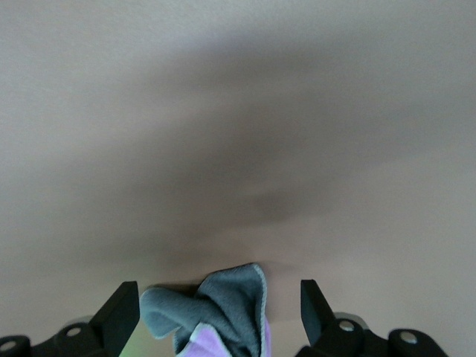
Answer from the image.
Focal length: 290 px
<question>vertical offset, wrist-cam image, gripper line to the cloth at (x=224, y=315)
Answer in centimetres. Answer in a sentence.</question>
<answer>Aligning the fingers with the cloth at (x=224, y=315), as seen in the wrist camera, takes a vertical move of 9.0 centimetres down.</answer>
<question>find the forward offset of the cloth at (x=224, y=315) from the fingertips along the approach axis
Answer in centimetres. Answer in a sentence.</question>
<answer>The approach depth from the fingertips to the cloth at (x=224, y=315) is about 11.4 centimetres.</answer>
